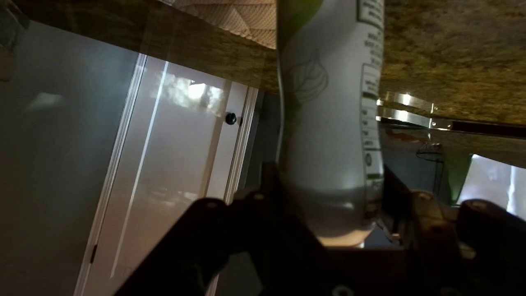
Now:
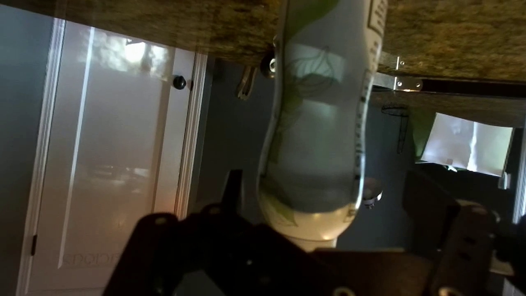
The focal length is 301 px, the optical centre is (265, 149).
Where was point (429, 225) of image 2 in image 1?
on the gripper
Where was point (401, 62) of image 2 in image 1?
[435, 107]
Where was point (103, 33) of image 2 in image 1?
[172, 75]
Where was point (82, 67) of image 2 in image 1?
[153, 102]
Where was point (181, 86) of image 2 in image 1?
[232, 122]
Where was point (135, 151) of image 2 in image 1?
[187, 176]
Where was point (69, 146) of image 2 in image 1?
[134, 167]
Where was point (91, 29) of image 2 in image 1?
[164, 71]
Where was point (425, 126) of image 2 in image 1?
[460, 170]
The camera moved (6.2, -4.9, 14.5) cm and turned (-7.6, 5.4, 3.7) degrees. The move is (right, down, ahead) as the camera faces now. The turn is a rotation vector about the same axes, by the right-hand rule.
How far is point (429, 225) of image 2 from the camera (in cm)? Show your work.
Match in image 1: it moves with the camera, so can't triangulate
Estimated depth ≈ 13.5 cm
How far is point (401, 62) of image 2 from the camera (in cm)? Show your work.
Match in image 1: (435, 107)
Lens distortion: small
Without the rotation = (435, 107) rotated by (7.6, -5.4, -3.7) degrees = (399, 58)
Shift in y = 58 - 62 = -4 px, too small to triangulate
Estimated depth ≈ 41.2 cm
